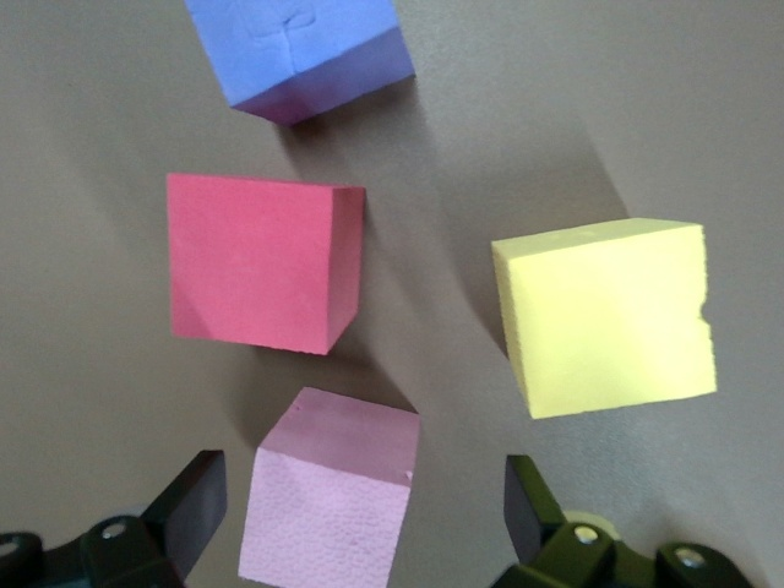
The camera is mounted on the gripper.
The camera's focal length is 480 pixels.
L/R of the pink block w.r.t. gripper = left
